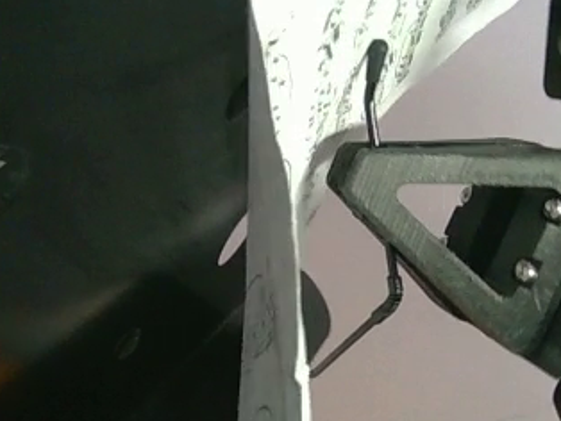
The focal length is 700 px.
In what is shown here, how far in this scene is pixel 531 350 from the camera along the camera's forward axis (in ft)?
0.700

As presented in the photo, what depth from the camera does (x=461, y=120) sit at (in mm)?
606

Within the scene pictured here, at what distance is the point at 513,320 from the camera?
21.2cm

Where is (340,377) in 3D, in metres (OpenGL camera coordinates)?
(0.065, -0.181, -0.747)

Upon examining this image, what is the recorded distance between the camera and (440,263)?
0.210 meters

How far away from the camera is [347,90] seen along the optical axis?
199 mm

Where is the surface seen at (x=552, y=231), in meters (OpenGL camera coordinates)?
(0.083, -0.006, -0.211)

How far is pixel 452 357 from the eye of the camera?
67.6 cm

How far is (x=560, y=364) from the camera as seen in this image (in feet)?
0.674

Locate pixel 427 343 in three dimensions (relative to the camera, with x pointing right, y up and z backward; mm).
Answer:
(147, -133, -689)

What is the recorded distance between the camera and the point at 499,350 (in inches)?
25.60

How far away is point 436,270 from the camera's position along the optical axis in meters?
0.210
